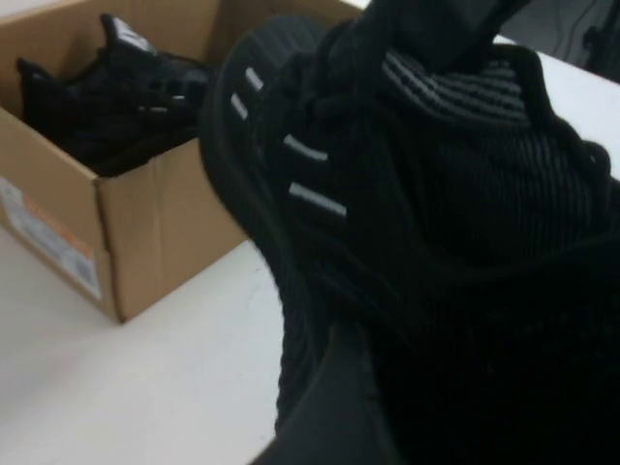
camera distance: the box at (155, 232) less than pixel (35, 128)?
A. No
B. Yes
B. Yes
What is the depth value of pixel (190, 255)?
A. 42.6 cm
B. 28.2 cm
A. 42.6 cm
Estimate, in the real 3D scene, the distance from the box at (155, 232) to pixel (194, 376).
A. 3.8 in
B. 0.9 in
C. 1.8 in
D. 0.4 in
A. 3.8 in
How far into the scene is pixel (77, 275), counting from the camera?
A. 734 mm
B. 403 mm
B. 403 mm
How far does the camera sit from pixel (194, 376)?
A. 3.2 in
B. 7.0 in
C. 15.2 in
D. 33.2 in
C. 15.2 in
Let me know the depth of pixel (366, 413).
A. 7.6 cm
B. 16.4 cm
A. 7.6 cm
